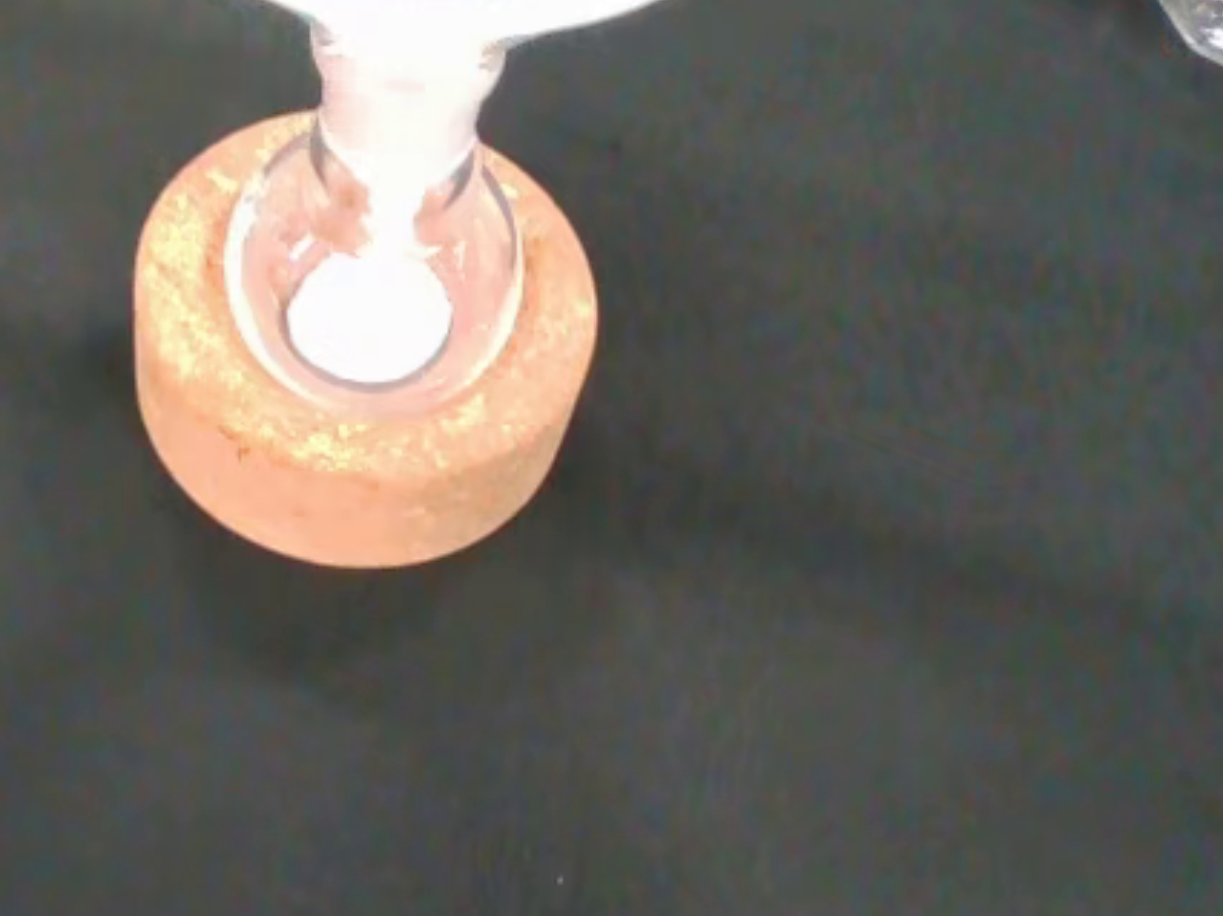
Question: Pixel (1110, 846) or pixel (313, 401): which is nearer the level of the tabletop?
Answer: pixel (1110, 846)

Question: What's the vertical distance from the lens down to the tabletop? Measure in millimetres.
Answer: roughly 263 mm

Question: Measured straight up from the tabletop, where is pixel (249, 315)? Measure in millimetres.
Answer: roughly 30 mm

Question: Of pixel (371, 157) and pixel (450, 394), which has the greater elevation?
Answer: pixel (371, 157)

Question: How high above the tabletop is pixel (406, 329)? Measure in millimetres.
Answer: roughly 30 mm

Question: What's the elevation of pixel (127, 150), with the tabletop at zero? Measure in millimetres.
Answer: roughly 0 mm

